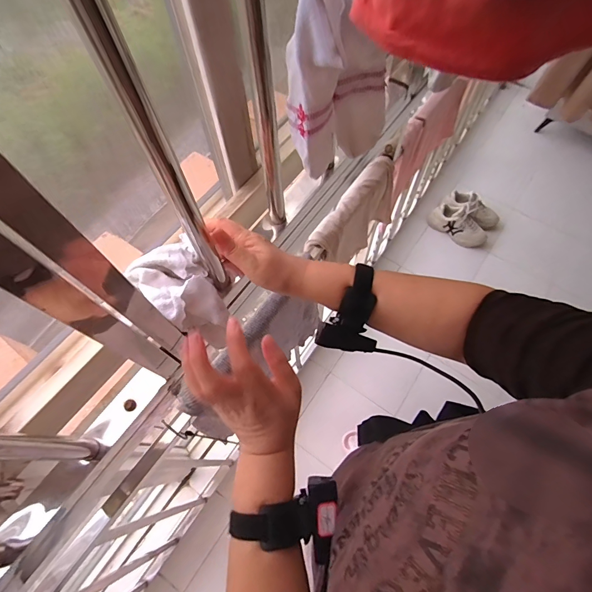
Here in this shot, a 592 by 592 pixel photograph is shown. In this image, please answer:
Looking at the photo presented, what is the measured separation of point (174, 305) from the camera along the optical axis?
37.9 centimetres

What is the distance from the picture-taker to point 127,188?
0.352m

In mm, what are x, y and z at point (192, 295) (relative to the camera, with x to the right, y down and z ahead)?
(-122, -1, 420)

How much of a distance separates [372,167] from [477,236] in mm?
1096

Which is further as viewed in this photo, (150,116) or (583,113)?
(583,113)

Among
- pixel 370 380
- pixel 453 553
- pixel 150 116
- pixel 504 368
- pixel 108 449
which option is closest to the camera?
pixel 453 553

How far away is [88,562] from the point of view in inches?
36.76

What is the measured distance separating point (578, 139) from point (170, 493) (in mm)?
2352

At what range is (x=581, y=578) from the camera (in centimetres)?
16.6

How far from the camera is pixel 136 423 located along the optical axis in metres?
0.439

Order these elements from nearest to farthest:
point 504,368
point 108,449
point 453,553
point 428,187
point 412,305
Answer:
point 453,553 → point 504,368 → point 412,305 → point 108,449 → point 428,187

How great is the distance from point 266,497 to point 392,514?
11.8 cm

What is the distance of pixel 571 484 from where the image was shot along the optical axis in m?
0.196

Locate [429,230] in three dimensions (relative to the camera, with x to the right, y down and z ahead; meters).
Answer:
(0.644, -0.316, 1.732)

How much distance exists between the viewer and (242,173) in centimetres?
51.1

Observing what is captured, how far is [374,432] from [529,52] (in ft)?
1.443

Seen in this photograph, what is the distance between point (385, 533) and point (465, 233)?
64.29 inches

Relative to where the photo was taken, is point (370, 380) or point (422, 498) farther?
point (370, 380)

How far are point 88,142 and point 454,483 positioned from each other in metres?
0.398

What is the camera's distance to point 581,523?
0.181 metres

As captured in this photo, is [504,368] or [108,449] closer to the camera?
[504,368]

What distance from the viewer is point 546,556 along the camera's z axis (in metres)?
0.184

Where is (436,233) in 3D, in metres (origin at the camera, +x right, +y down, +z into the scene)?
(0.672, -0.299, 1.713)
